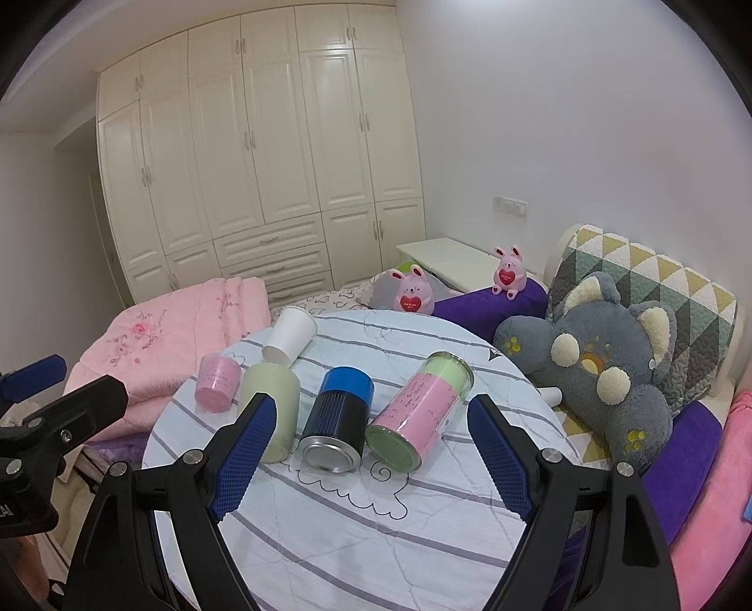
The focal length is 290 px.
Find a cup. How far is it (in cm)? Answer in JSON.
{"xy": [296, 327], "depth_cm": 44.4}
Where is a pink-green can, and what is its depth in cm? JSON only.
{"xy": [403, 434], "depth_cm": 24.1}
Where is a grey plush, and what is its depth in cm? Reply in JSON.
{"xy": [609, 333], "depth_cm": 53.6}
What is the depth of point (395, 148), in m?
1.82
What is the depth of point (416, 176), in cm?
195.3
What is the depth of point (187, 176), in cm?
146.3
